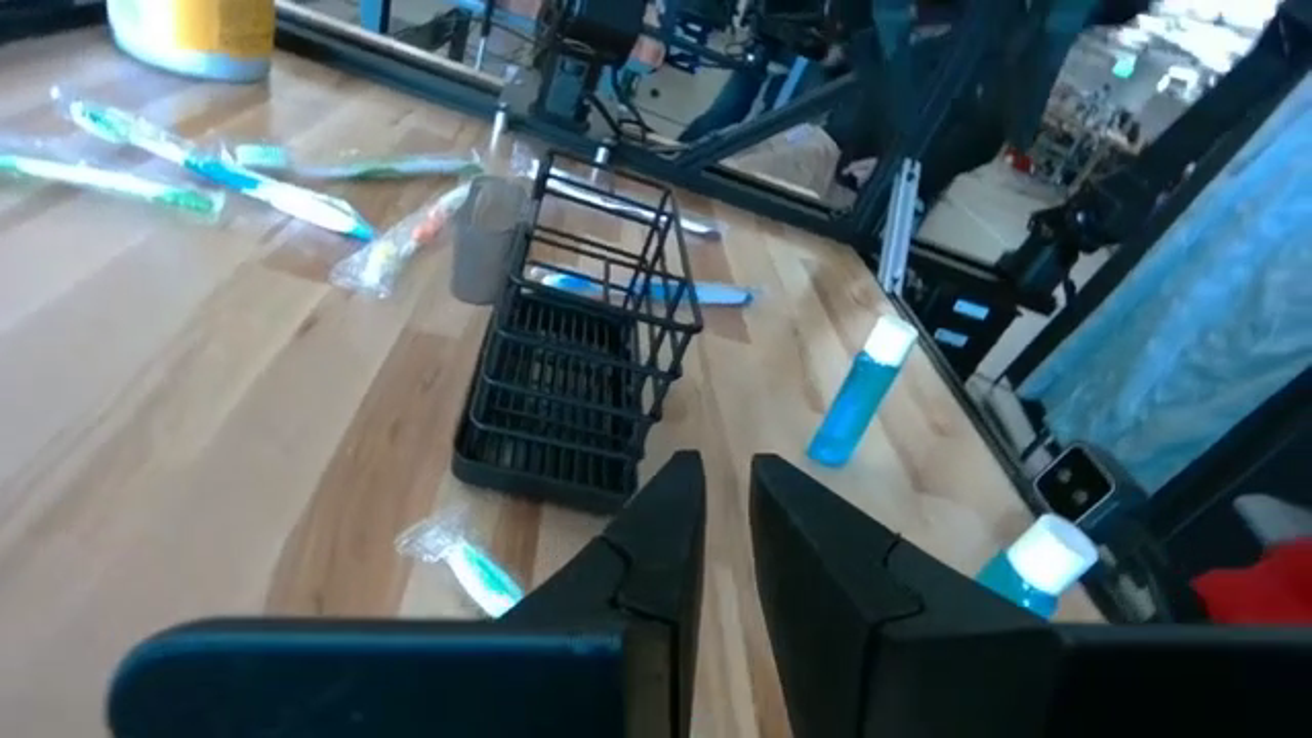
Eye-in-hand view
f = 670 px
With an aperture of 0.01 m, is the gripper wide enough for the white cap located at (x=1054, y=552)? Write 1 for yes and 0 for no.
0
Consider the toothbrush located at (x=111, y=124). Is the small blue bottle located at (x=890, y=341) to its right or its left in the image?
right
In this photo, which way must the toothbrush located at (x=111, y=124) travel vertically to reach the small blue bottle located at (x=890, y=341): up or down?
down
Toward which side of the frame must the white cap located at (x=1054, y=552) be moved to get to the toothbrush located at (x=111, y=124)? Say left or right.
left
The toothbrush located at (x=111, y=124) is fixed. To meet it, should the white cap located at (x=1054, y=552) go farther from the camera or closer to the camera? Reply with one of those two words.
farther
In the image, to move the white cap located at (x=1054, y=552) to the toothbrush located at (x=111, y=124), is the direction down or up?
up
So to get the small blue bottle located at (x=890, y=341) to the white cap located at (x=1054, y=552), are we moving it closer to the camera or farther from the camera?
closer
